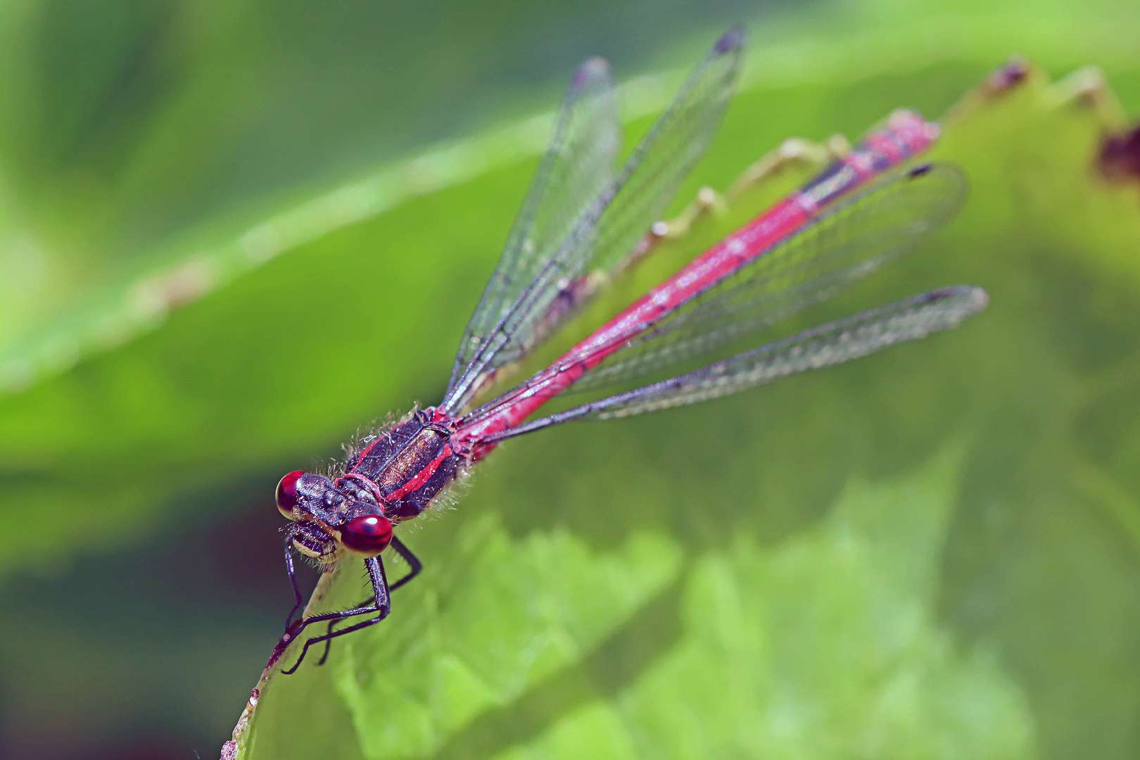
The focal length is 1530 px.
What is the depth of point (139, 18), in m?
0.072
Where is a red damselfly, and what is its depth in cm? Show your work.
Location: (658, 325)
Endpoints: (288, 535), (932, 125)
Size in the image = sqrt((932 - 288)**2 + (535 - 125)**2) = 763 px
Actual size ~ 2.9 cm
Distance = focal length * actual size / size in the image = 1530 * 2.9 / 763 = 5.8 cm
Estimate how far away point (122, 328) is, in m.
0.056
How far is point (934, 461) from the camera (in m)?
0.050
